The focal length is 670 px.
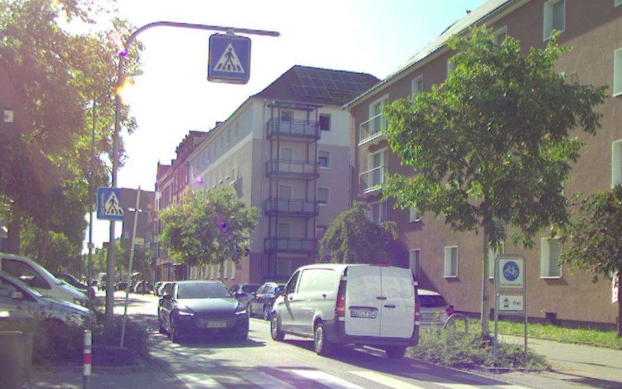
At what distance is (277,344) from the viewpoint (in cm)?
1514

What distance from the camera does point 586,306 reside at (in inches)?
902

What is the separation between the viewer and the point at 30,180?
10817 mm

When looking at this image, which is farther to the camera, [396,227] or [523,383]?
[396,227]

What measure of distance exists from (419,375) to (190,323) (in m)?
6.82

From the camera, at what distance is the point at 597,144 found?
2315 cm

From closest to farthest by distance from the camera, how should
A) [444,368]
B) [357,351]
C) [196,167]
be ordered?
[444,368] < [357,351] < [196,167]

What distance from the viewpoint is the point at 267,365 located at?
38.5ft

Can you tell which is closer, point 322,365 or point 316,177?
point 322,365

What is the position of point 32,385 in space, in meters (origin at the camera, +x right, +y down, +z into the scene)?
(-3.72, 2.43, 8.46)

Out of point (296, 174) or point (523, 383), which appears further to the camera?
point (296, 174)

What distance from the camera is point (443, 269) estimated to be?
31.4m

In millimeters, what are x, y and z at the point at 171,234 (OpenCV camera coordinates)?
(-9844, 2653, 46180)

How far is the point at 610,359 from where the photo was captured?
14.4 metres

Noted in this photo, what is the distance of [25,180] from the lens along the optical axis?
1078cm

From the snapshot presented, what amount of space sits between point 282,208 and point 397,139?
36.1 meters

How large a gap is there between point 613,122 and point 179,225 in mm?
30205

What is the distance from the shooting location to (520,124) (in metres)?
13.3

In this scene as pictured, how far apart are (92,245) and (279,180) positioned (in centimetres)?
2972

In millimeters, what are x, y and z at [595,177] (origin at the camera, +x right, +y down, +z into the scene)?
(9231, -472, 23076)

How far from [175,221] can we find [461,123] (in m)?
32.2

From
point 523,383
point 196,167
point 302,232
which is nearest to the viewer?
point 523,383

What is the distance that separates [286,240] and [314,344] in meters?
34.2
